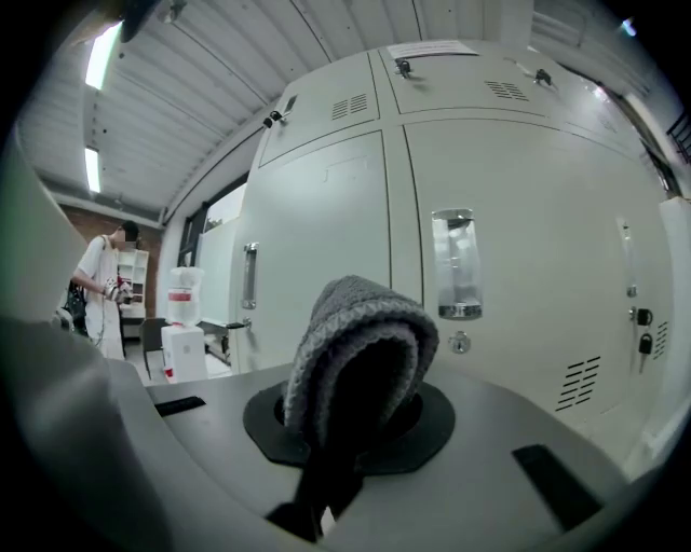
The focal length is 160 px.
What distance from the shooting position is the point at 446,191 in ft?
0.475

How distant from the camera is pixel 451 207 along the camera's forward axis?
141 mm

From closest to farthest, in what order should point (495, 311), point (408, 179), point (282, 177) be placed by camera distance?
point (495, 311) < point (408, 179) < point (282, 177)

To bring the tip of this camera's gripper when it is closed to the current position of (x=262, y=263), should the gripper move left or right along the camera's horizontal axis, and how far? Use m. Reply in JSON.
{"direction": "left", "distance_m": 0.127}

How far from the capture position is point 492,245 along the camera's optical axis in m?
0.123

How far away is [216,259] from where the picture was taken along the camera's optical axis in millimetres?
1705

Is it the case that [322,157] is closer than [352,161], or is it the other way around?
[352,161]

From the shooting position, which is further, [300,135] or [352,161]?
[300,135]

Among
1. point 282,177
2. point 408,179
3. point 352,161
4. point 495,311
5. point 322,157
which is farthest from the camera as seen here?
point 282,177

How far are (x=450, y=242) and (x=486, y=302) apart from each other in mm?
65

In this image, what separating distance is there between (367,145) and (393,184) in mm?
83

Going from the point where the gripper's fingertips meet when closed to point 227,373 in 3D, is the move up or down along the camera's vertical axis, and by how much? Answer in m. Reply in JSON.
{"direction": "down", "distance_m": 0.893}

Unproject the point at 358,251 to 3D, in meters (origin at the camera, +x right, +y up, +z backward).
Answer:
(0.009, 0.025, -0.174)

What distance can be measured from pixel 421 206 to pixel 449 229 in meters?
0.037

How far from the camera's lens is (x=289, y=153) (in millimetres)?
249

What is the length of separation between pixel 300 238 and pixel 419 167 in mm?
170

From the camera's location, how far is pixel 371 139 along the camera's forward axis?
0.187 m

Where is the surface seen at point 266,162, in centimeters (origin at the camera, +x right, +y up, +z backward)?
(-17.6, 23.3, -27.7)

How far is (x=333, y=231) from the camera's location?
0.189m

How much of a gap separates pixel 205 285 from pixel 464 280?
263.4 cm

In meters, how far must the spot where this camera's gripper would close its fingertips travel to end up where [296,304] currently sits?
0.110

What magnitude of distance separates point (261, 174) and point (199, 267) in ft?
8.755

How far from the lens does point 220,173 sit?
158.4 centimetres

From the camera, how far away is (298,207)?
217mm

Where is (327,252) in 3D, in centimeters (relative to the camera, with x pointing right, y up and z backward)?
(-2.7, 2.5, -18.8)

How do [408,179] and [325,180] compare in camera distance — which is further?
[325,180]

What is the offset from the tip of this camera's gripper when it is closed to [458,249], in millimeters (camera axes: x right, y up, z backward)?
(107, 76, -29)
